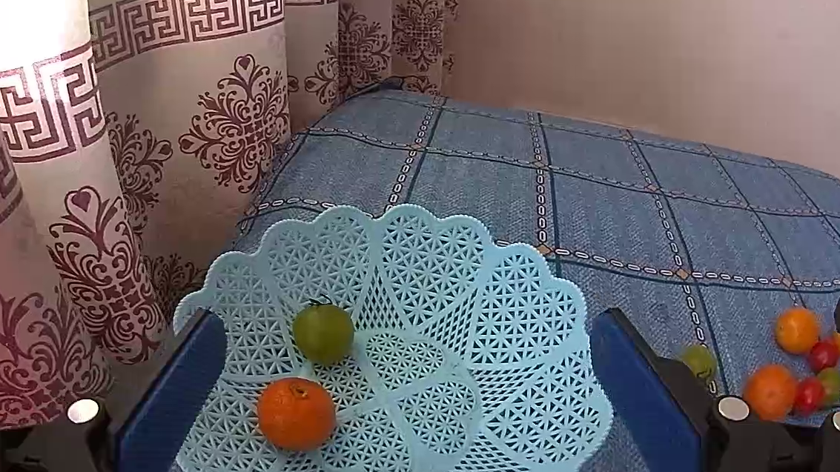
closer: the large orange near (296,412) or the green tomato near (325,331) = large orange
gripper opening for the green tomato near (325,331) (cm) = 3.4
point-to-point distance the large orange near (296,412)–the green tomato near (325,331) (cm) = 5.6
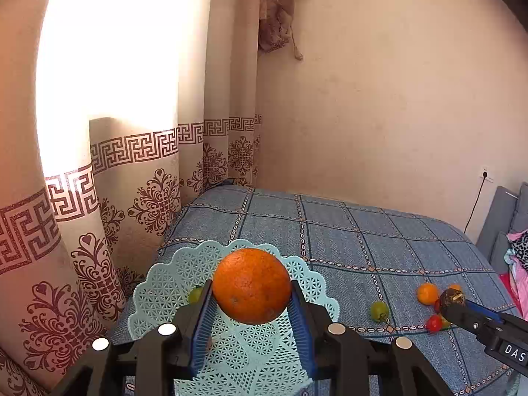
closer: the blue cloth or the green tomato near (378,310) = green tomato
gripper opening for the large orange near (251,287) (cm) = 3.7
point-to-point distance the blue cloth near (370,255)–the large orange near (251,287) (cm) = 37.8
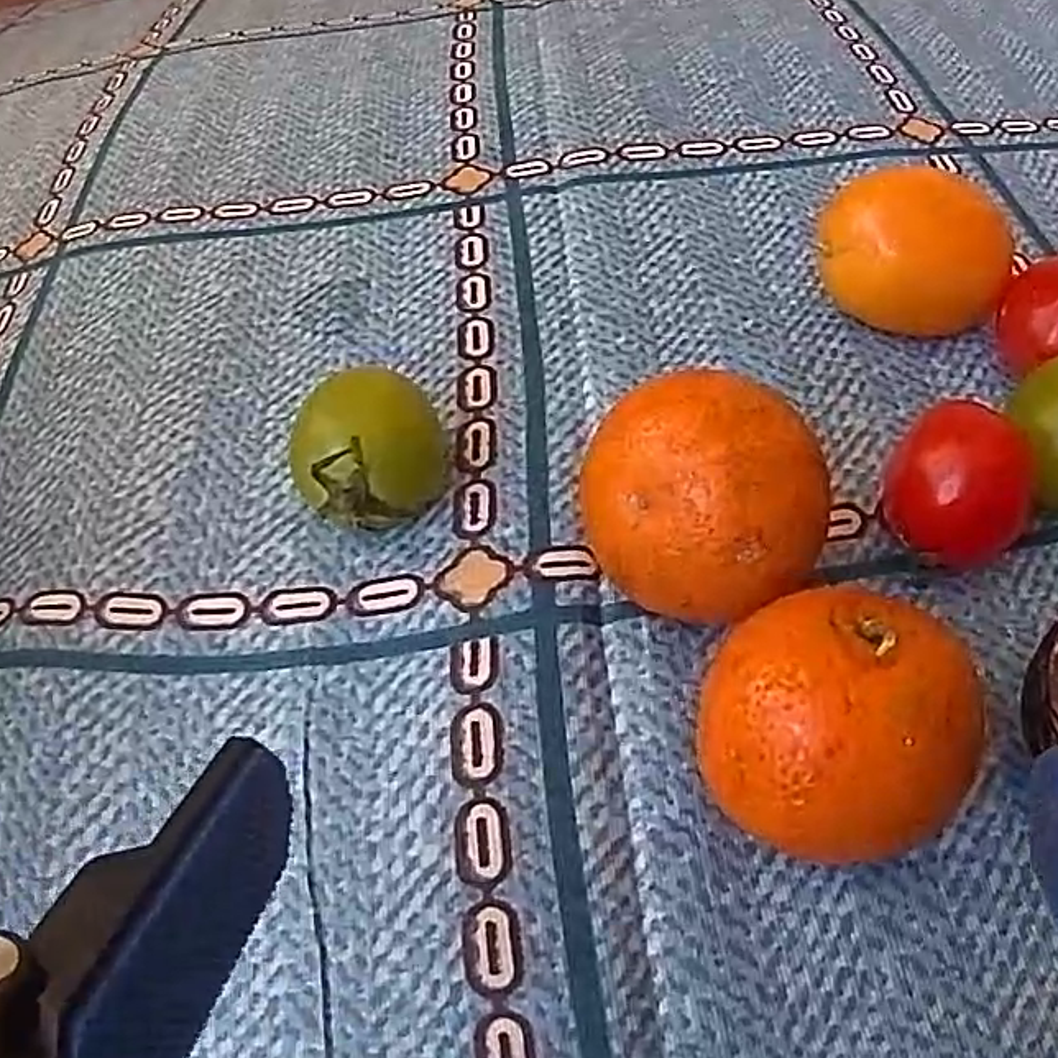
closer: the large orange near (840,708) or the green tomato near (365,442) = large orange
point-to-point distance the large orange near (840,708)–the green tomato near (365,442) (cm) = 9.1
